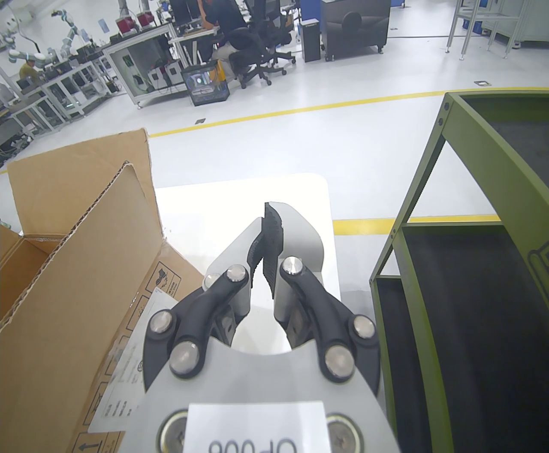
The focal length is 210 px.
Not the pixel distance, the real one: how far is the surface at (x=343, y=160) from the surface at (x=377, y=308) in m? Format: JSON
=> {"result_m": 1.05}
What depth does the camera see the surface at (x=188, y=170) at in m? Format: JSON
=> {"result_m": 1.78}
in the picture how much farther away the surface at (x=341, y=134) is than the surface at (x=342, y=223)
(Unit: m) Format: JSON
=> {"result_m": 0.52}
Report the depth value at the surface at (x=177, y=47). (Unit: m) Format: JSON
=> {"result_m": 2.58}
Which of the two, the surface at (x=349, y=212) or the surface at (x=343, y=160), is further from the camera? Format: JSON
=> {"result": "surface at (x=343, y=160)"}
